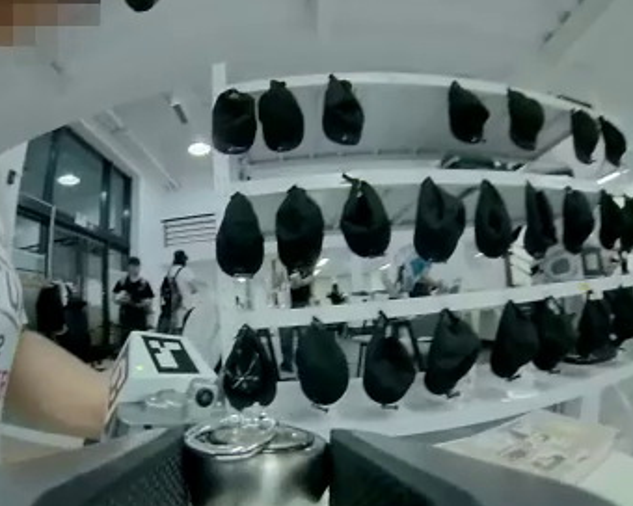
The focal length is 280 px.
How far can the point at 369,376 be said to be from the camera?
76.0 cm

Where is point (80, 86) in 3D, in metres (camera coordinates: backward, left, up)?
(-1.469, 1.601, 1.276)

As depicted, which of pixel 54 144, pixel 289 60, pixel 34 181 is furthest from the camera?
pixel 54 144

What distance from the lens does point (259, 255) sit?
2.721 feet

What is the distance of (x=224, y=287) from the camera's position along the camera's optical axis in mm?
817

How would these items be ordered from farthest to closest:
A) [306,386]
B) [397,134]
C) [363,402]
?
1. [397,134]
2. [363,402]
3. [306,386]

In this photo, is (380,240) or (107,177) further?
(107,177)

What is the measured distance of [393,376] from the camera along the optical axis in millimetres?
752

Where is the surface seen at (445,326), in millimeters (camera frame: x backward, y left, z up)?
(-810, -392, -210)

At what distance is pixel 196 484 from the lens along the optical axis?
81 mm

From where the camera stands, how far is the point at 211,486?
0.261 ft

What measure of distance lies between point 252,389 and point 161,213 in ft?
21.389

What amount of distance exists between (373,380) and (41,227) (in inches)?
187.38

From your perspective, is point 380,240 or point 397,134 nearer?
point 380,240

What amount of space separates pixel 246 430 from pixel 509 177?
121.8 cm

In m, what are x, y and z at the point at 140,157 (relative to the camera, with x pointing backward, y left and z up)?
(-5.137, 3.603, 2.142)

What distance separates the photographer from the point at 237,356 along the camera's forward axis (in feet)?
2.414

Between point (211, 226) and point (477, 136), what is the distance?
5.805 meters

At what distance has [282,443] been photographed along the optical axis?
92mm

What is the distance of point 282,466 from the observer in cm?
8.6

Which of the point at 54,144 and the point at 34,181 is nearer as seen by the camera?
the point at 34,181

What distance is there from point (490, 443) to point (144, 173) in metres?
6.929

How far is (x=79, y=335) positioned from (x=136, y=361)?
13.617 ft
